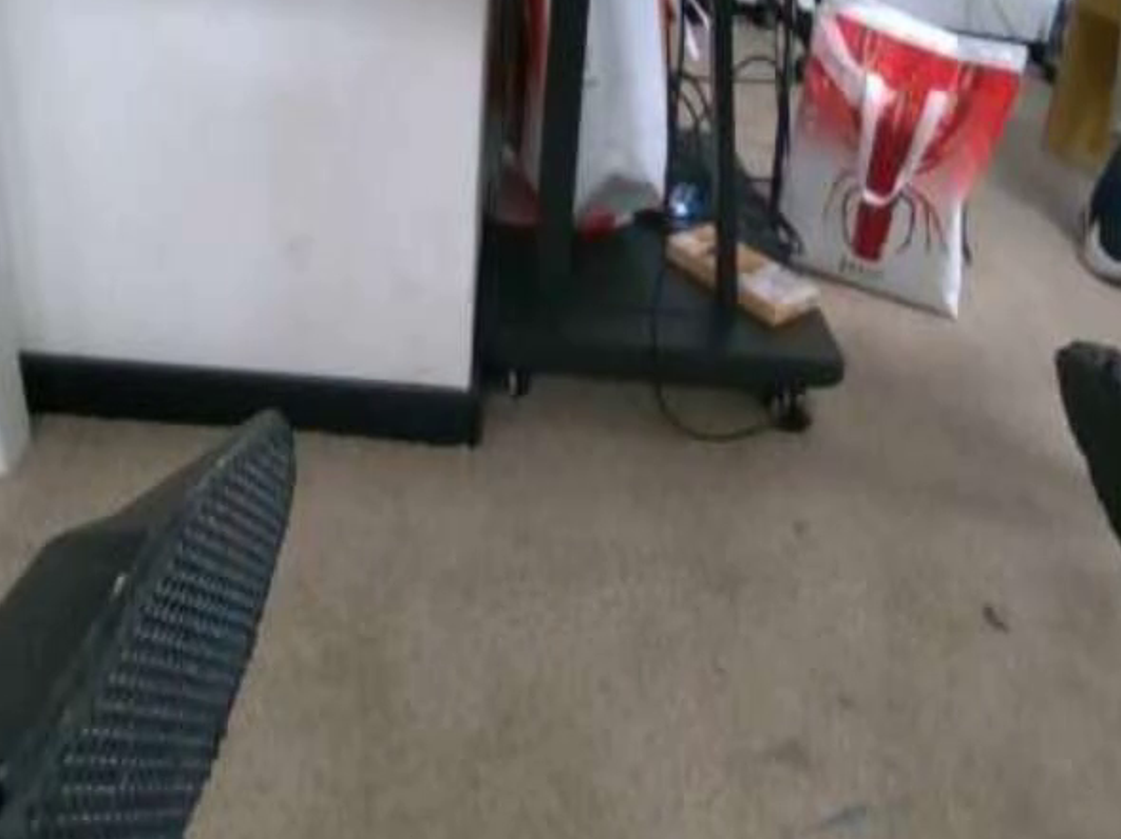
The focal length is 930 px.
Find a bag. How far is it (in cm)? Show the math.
Pixel: (907, 97)
Edges: (794, 127), (980, 178)
Apparent size = sqrt((980 - 794)**2 + (178 - 127)**2) = 193 px
Actual size ~ 26.0 cm
Distance from the camera = focal length * actual size / apparent size = 930 * 26.0 / 193 = 125.3 cm
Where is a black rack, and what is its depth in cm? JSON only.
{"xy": [570, 306], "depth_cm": 104.6}
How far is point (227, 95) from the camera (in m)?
0.817
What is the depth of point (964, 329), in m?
1.338
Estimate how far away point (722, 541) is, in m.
0.887
